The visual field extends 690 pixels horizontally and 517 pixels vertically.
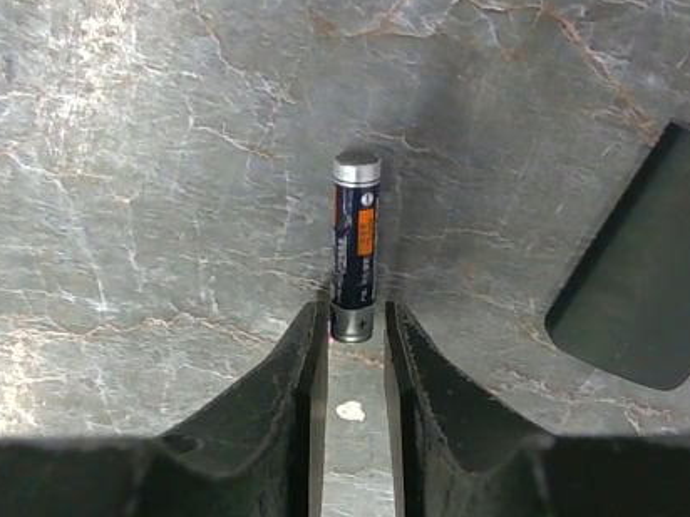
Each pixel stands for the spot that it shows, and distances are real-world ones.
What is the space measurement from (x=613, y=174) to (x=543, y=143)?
1.8cm

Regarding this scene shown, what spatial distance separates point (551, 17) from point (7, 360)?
14.8cm

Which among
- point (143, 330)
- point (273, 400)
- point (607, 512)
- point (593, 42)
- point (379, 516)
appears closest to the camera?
point (607, 512)

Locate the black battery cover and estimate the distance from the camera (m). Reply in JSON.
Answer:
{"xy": [680, 255], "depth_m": 0.142}

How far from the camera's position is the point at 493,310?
154 millimetres

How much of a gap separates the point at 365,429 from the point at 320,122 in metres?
0.08

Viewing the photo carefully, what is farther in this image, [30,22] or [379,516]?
[379,516]

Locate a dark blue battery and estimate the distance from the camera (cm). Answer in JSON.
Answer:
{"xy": [355, 241], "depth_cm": 13.9}

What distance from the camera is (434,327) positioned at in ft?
0.51

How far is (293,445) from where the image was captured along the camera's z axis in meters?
0.09

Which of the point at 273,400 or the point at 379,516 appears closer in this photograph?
the point at 273,400

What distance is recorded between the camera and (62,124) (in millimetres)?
137

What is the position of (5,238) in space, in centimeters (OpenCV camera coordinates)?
(-7.6, -0.5, 14.9)

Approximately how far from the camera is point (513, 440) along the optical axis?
0.07 meters

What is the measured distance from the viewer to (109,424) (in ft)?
0.56

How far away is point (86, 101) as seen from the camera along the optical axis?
135mm

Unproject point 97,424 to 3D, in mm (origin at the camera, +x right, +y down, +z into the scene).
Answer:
(-63, 43, 171)

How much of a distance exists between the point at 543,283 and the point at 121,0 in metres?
0.11

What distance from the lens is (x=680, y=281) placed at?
0.14m
